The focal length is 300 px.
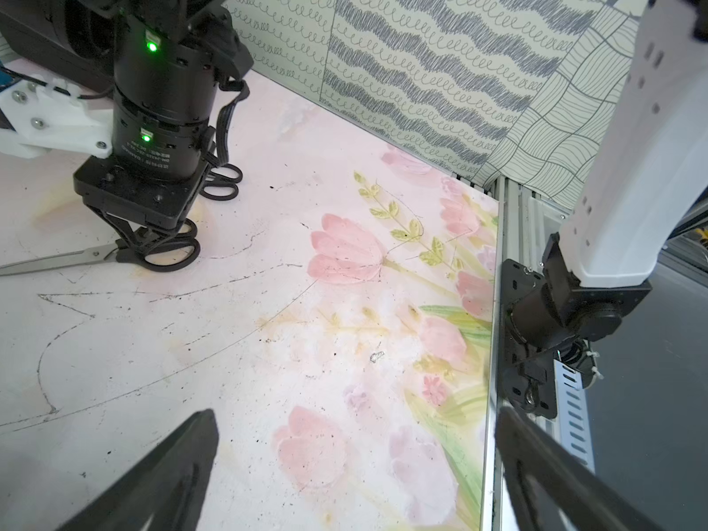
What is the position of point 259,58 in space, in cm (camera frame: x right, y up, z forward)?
(-18.9, 39.1, 59.2)

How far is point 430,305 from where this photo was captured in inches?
14.83

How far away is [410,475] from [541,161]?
1.728ft

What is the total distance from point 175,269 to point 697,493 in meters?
0.63

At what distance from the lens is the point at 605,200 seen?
0.777ft

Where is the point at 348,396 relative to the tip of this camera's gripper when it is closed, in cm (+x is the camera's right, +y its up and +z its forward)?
(-0.7, -7.1, 19.8)

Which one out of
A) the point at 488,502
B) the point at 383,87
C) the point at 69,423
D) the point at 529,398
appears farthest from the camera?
the point at 383,87

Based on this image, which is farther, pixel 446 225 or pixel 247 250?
pixel 446 225

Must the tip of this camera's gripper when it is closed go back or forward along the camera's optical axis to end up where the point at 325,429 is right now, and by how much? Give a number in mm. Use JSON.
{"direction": "forward", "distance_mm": 177}

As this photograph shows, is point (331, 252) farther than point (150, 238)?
Yes

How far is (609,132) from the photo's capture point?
0.23 m

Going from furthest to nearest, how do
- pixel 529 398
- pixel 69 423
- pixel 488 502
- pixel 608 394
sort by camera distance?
pixel 608 394 > pixel 529 398 > pixel 488 502 > pixel 69 423

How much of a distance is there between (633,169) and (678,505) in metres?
0.37

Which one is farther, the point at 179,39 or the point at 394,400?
the point at 394,400

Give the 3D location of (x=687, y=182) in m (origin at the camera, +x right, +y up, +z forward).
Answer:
(0.224, 0.052, 0.196)

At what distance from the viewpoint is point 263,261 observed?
0.34 m

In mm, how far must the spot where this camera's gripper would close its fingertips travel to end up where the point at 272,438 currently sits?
198

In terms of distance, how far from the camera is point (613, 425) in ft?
1.17

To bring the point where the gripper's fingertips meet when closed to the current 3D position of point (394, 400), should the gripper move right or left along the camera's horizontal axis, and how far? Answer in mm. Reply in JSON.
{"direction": "right", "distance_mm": 41}

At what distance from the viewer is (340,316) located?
0.33 m

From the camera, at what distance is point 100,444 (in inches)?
8.85

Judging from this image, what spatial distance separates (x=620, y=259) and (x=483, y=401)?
0.19 metres

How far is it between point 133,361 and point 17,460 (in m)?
0.08

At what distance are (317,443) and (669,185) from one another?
324 millimetres

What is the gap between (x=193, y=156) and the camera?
222 mm

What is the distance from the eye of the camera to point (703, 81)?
16.0 cm

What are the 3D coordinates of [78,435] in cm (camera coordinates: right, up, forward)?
(-20.3, -11.7, 22.3)
